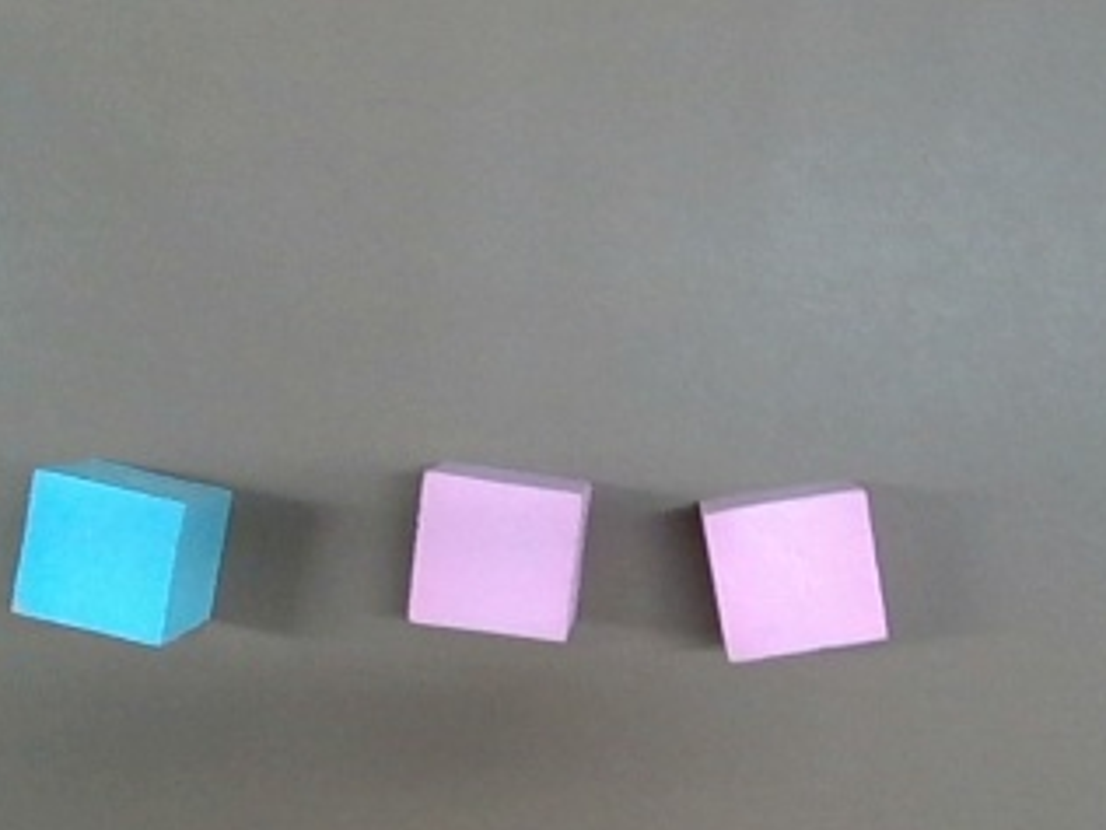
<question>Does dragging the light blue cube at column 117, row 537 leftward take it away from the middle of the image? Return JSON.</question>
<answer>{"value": "yes"}</answer>
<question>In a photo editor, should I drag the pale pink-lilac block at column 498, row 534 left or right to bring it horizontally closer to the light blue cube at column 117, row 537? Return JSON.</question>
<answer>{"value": "left"}</answer>
